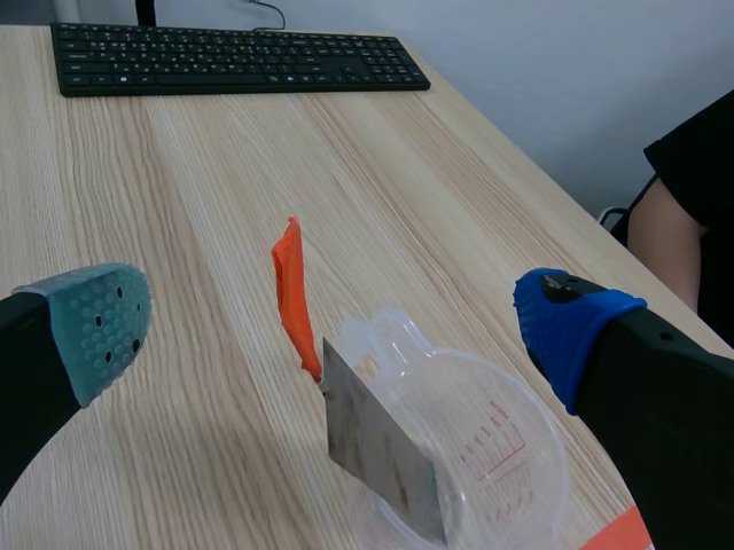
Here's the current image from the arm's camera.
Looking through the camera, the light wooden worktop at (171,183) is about 0.375 m away.
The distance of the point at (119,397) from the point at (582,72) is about 0.730 m.
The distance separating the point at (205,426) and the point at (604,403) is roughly 0.230 m.
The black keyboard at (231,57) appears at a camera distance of 0.502 m.
